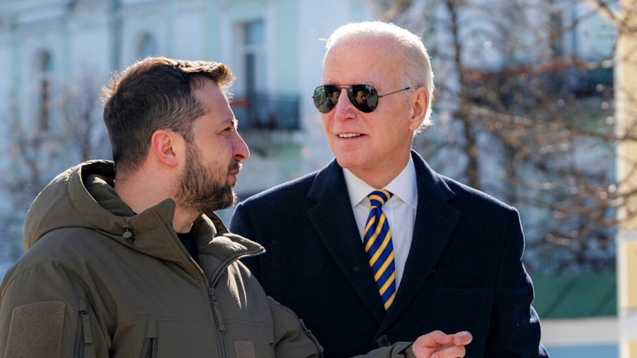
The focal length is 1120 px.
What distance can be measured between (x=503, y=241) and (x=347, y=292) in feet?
2.08

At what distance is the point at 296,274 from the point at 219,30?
21.4 m

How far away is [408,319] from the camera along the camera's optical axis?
4.07 metres

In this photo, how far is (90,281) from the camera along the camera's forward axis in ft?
10.2

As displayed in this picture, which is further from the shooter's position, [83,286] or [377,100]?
[377,100]

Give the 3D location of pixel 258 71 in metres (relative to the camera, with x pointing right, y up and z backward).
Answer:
(-1.34, 2.42, -25.11)

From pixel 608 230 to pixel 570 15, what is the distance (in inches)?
152

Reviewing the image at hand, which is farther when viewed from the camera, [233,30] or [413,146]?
[233,30]

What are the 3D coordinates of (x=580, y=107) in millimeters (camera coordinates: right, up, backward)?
(4324, 1179, -18422)

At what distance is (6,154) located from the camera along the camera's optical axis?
25.1 m

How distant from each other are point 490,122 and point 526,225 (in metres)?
11.3

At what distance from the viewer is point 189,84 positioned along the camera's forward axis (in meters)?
3.59

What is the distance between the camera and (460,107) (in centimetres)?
1074

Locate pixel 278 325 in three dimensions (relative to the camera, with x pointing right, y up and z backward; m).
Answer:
(-0.13, -0.49, -3.75)

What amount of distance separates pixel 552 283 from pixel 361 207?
32.9ft

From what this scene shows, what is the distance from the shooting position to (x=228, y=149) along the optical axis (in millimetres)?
3627

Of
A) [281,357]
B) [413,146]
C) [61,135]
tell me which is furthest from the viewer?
[61,135]

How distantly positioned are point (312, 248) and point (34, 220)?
4.17 ft

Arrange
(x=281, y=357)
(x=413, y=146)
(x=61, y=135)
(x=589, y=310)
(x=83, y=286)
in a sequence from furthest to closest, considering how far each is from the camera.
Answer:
(x=61, y=135) > (x=413, y=146) > (x=589, y=310) > (x=281, y=357) > (x=83, y=286)

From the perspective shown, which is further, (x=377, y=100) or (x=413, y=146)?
(x=413, y=146)

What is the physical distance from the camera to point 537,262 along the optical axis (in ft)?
67.7

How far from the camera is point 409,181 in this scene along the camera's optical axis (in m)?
4.33

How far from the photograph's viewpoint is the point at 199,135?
11.7 feet
